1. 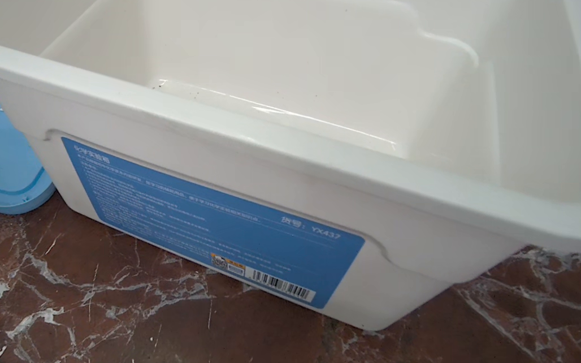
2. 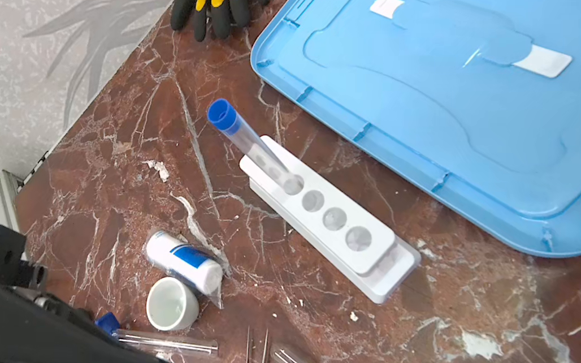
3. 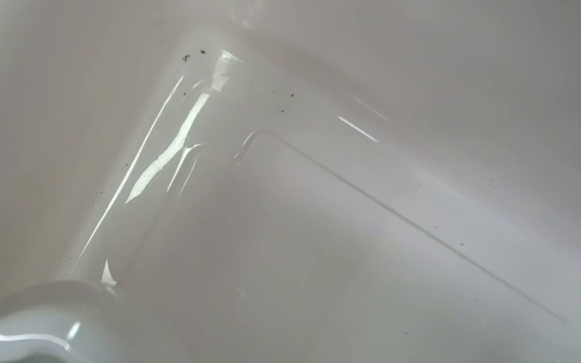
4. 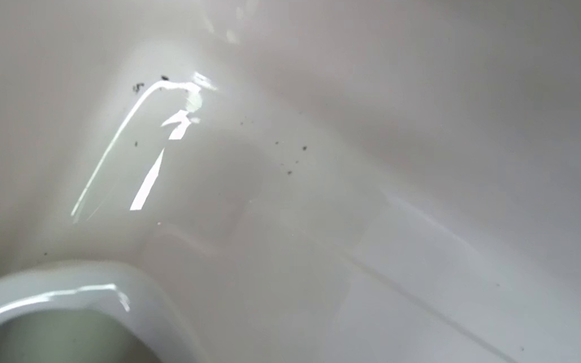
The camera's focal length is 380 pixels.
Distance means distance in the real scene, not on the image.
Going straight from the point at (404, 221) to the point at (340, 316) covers 3 centimeters.
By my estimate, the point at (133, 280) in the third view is 17 centimeters from the camera.
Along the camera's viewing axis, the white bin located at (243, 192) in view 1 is 20 centimeters out.
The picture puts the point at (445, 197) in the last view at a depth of 12 centimeters.
